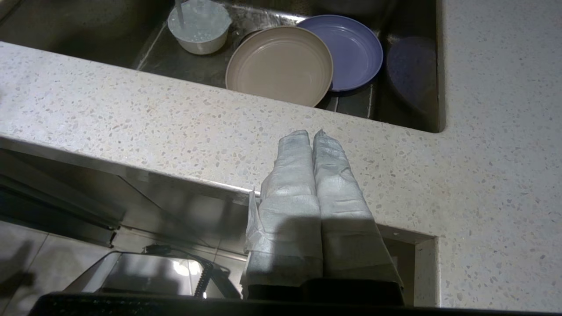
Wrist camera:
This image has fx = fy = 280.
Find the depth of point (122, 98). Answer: 26.2 cm
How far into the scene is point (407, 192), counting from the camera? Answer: 23.7 cm
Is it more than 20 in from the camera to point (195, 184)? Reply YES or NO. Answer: NO
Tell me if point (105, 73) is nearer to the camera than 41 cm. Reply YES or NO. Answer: YES
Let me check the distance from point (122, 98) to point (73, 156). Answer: 6.7 cm
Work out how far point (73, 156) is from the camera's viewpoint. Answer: 24.9 cm
